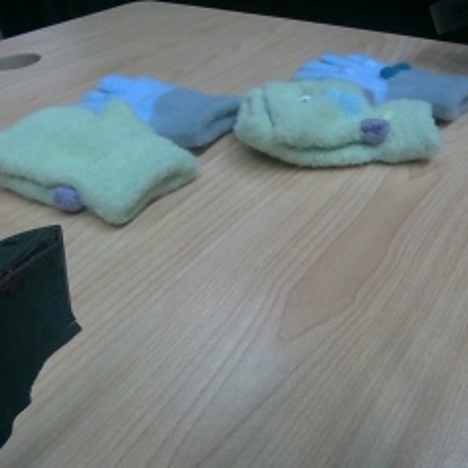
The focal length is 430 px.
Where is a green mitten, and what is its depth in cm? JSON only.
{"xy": [81, 158], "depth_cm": 22.3}
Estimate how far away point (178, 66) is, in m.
0.38
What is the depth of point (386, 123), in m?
0.23
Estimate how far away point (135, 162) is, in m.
0.22
